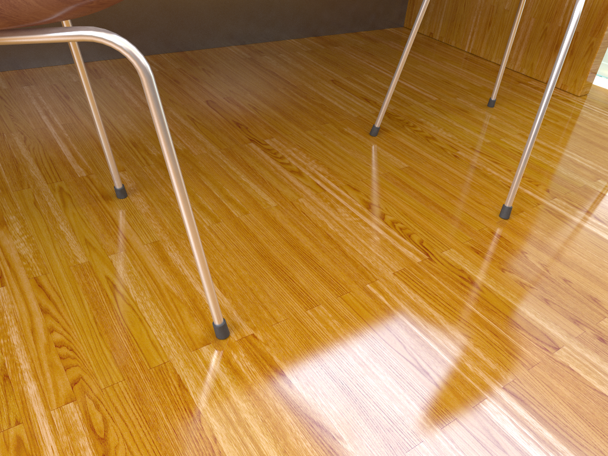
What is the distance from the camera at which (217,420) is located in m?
0.56

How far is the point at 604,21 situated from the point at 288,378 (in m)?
1.33

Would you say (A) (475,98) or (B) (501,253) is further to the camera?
(A) (475,98)

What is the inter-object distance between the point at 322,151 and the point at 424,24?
1049 millimetres

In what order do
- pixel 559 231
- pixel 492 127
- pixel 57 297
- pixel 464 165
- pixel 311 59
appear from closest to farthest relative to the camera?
pixel 57 297, pixel 559 231, pixel 464 165, pixel 492 127, pixel 311 59

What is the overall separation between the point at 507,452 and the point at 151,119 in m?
0.93

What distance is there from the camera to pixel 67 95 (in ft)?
3.95

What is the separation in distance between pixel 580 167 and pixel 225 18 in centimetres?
104

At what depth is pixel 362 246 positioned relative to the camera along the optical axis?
835mm

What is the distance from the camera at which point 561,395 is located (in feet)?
2.06

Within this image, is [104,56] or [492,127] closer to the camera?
[492,127]

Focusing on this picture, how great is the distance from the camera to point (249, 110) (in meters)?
1.23

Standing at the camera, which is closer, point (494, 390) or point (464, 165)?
point (494, 390)

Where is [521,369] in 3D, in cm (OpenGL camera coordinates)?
(27, -18, -66)

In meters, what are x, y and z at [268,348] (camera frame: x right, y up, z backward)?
(-0.04, -0.15, -0.65)

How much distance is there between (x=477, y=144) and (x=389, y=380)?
727 mm

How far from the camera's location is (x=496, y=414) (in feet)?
1.96

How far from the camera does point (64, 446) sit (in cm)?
52

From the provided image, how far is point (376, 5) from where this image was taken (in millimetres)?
1837

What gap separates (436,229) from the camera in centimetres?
89

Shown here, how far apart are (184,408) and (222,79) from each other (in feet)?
3.24

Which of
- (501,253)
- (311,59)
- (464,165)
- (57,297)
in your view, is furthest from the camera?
(311,59)

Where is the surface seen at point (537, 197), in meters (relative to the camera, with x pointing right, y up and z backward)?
(0.45, 0.06, -1.01)
